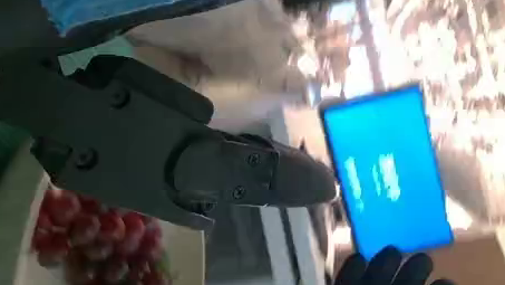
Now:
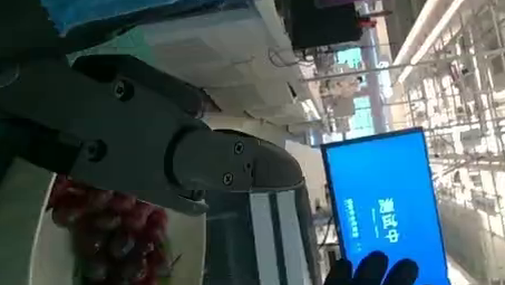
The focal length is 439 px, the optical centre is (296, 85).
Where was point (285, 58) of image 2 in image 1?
[279, 20]
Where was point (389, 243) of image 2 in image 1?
[391, 202]
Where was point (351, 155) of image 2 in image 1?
[351, 119]
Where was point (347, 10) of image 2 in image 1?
out of view
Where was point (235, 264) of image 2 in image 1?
[242, 229]
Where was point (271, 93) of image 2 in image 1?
[265, 54]
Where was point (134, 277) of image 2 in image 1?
out of view
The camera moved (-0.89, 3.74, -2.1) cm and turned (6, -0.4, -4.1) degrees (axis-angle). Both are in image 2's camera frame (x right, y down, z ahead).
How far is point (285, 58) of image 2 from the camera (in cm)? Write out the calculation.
In image 1: (279, 20)
Lens distortion: small
With the camera's turn undone = (279, 20) rotated by (-6, 0.4, 4.1) degrees = (285, 65)
Parallax in y = 65 - 58 = 7 px, too small to triangulate
Depth by eye: about 247.2 cm
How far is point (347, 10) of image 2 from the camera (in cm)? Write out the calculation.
In image 1: out of view, so can't triangulate
Depth by eye: about 212.0 cm
